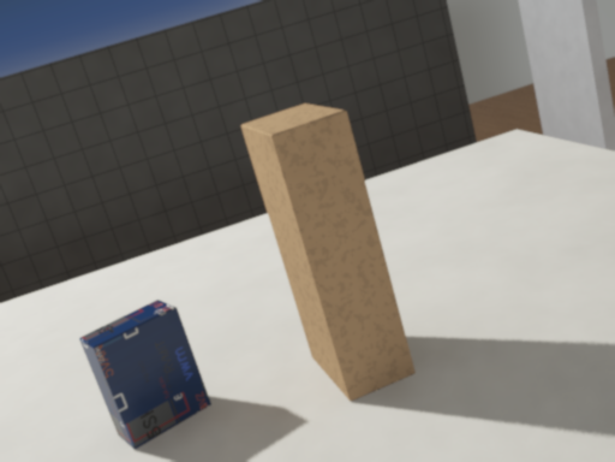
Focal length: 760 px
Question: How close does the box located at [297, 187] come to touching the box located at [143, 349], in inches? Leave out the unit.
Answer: 2.5

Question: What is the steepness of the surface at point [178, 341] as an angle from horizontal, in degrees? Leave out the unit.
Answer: 90

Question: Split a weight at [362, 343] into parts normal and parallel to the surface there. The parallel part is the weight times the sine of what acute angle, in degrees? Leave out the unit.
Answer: 90

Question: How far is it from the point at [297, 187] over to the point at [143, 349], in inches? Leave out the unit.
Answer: 4.9

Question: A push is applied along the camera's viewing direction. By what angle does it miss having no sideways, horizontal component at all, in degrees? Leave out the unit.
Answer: 73

